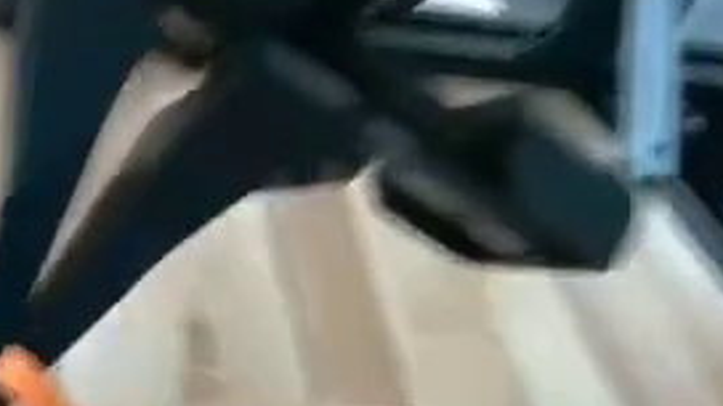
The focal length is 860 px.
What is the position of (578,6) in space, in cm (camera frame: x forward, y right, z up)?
(60.3, 13.2, 12.1)

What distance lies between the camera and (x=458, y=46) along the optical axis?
60.6 cm

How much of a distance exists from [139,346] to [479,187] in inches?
7.51

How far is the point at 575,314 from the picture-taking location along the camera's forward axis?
0.406 metres

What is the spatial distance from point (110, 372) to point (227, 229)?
0.111 metres

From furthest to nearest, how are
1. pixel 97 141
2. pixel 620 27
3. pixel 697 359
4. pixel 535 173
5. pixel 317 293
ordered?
pixel 620 27
pixel 697 359
pixel 317 293
pixel 535 173
pixel 97 141

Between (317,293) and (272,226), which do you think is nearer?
(317,293)

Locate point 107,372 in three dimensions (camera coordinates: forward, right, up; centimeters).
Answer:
(30.0, -9.2, -6.2)

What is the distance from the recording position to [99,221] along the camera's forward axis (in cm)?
14.5

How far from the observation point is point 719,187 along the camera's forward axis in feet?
2.219

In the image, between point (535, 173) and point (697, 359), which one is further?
point (697, 359)

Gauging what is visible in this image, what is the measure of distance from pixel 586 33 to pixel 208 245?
1.082 feet

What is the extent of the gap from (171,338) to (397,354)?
3.61 inches

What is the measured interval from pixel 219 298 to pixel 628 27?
34.8 cm

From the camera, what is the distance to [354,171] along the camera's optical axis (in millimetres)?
151

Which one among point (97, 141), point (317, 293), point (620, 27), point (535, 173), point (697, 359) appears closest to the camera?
point (97, 141)

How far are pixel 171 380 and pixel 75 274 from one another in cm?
17.2

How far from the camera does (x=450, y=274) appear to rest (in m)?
0.408

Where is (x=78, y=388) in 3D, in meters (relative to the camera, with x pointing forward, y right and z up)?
(0.289, -0.100, -0.065)

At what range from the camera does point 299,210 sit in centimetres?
42.4

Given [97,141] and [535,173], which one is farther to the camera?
[535,173]

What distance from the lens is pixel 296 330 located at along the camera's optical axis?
348 mm

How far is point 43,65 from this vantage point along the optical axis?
0.136 m
